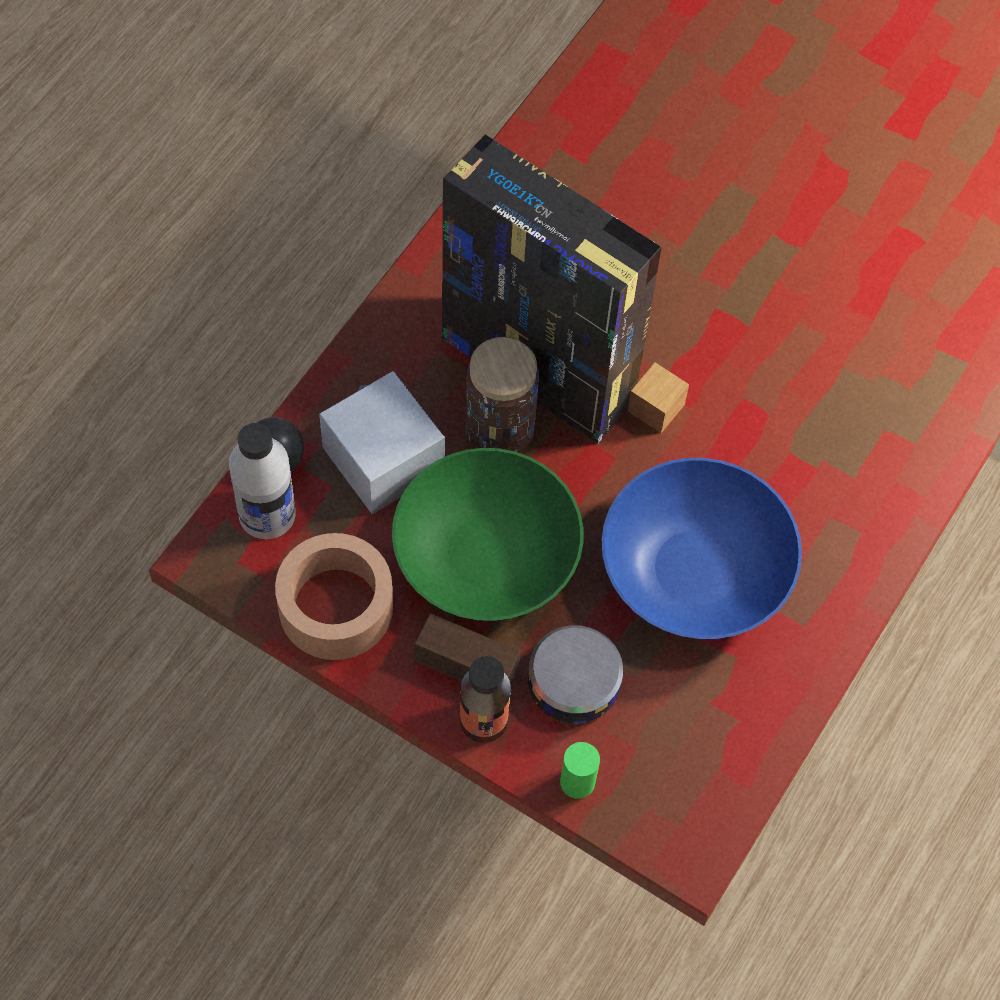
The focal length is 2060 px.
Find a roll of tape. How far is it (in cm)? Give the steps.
Location: (327, 559)
Endpoints: (330, 533), (338, 659)
Size in pixels = √((338 − 330)² + (659 − 533)²) = 126 px
Physical size ≈ 11.5 cm
Distance = focal length × physical size ÷ size in pixels = 2060 × 11.5 ÷ 126 = 188.0 cm
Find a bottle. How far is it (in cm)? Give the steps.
Location: (484, 700)
Endpoints: (460, 697), (509, 701)
Size in pixels = √((509 − 460)² + (701 − 697)²) = 49 px
Physical size ≈ 4.2 cm
Distance = focal length × physical size ÷ size in pixels = 2060 × 4.2 ÷ 49 = 176.6 cm
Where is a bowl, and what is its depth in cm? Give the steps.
Location: (487, 534)
Endpoints: (392, 534), (582, 534)
Size in pixels = 582 − 392 = 190 px
Physical size ≈ 17.5 cm
Distance = focal length × physical size ÷ size in pixels = 2060 × 17.5 ÷ 190 = 189.7 cm
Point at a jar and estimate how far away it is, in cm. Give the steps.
Location: (501, 395)
Endpoints: (466, 390), (536, 397)
Size in pixels = √((536 − 466)² + (397 − 390)²) = 70 px
Physical size ≈ 6.4 cm
Distance = focal length × physical size ÷ size in pixels = 2060 × 6.4 ÷ 70 = 188.3 cm
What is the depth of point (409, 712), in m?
1.864
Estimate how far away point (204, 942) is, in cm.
266.1
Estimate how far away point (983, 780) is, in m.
2.789
